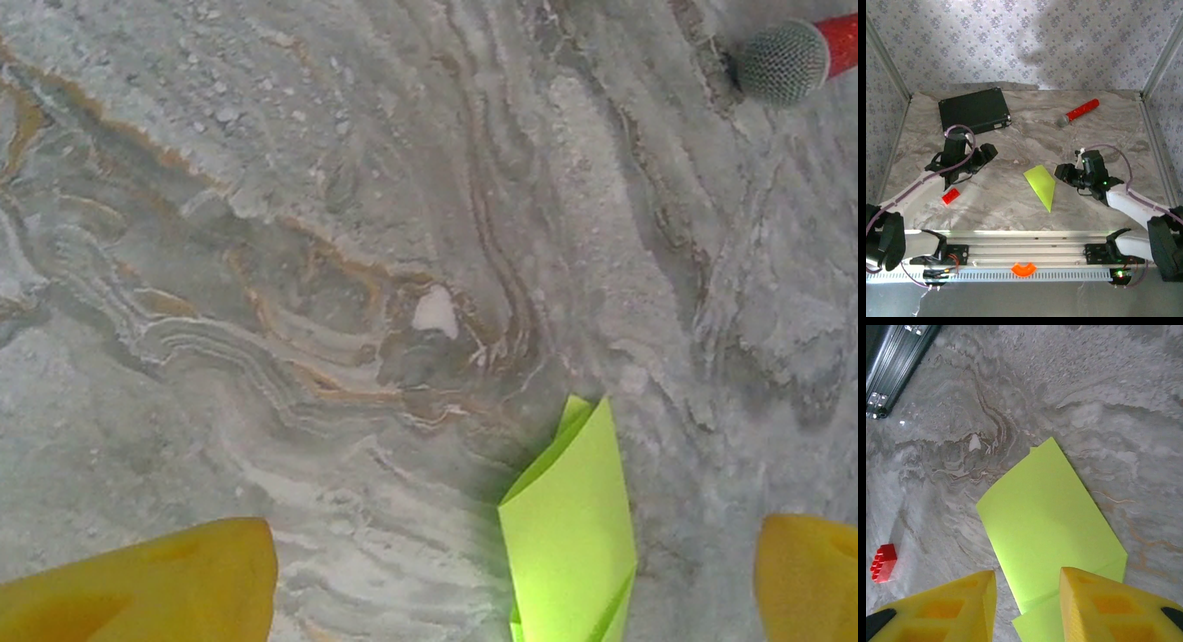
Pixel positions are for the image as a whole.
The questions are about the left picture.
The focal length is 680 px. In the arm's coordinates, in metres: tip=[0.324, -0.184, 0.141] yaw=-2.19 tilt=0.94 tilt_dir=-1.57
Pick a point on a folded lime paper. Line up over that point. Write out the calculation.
Folded lime paper: at (568, 568)
Going straight down, the gripper lands at: (158, 445)
Error right in the image ≈ 0.161 m
Error up in the image ≈ -0.071 m
Image right, in the arm's axes = (cos(yaw), sin(yaw)) = (cos(-2.19), sin(-2.19)) = (-0.580, -0.814)
Image up, in the arm's axes = (-sin(yaw), cos(yaw)) = (0.814, -0.580)
Move = error right · image right + error up · image up = 0.161 · (-0.580, -0.814) + (-0.071) · (0.814, -0.580) = (-0.151, -0.090) m
Goal = tip + move = (0.324, -0.184) + (-0.151, -0.090) = (0.173, -0.274) m
Length of the move = √((-0.151)² + (-0.090)²) = 0.176 m
Lined up already (within 0.02 m)? 0.176 ≥ 0.02, so no
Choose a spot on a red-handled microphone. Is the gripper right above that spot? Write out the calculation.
Red-handled microphone: at (808, 52)
Going straight down, the gripper lands at: (158, 445)
Error right in the image ≈ 0.333 m
Error up in the image ≈ 0.189 m
Image right, in the arm's axes = (cos(yaw), sin(yaw)) = (cos(-2.19), sin(-2.19)) = (-0.580, -0.814)
Image up, in the arm's axes = (-sin(yaw), cos(yaw)) = (0.814, -0.580)
Move = error right · image right + error up · image up = 0.333 · (-0.580, -0.814) + 0.189 · (0.814, -0.580) = (-0.039, -0.381) m
Goal = tip + move = (0.324, -0.184) + (-0.039, -0.381) = (0.285, -0.565) m
Length of the move = √((-0.039)² + (-0.381)²) = 0.383 m
Lined up (within 0.02 m)? 0.383 ≥ 0.02, so no
